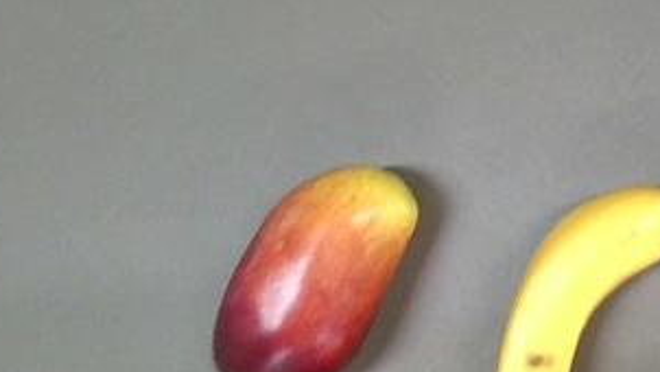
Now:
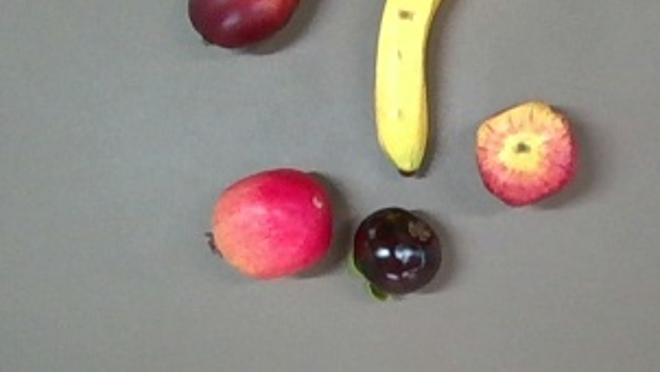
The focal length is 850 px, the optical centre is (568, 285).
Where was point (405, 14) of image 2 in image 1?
[537, 360]
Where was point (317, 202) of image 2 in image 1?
out of view
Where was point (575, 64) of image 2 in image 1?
out of view
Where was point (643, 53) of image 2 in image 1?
out of view
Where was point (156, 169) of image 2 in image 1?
out of view
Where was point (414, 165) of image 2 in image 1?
out of view
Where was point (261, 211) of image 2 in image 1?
out of view
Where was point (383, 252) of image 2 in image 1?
out of view
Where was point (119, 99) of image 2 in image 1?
out of view
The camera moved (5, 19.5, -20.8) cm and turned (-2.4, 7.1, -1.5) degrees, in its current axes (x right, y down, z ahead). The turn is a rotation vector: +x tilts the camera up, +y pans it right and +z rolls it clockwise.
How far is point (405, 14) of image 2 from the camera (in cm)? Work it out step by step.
Match in image 1: (537, 360)
Lens distortion: small
Without the rotation = (537, 360) rotated by (2.4, -7.1, 1.5) degrees = (429, 323)
Shift in y = 323 - 14 = 309 px
Pixels from centre = 323 - 285 = 38 px
Depth = (focal length * move down - pixels from centre * move ahead) / shift = (850 * 19.5 - 38 * (-20.8)) / 309 = (16575 - (-790.4)) / 309 = 17365.4 / 309 = 56.2 cm
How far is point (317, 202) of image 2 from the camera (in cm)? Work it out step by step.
Match in image 1: out of view, so can't triangulate
Depth ≈ 57.5 cm
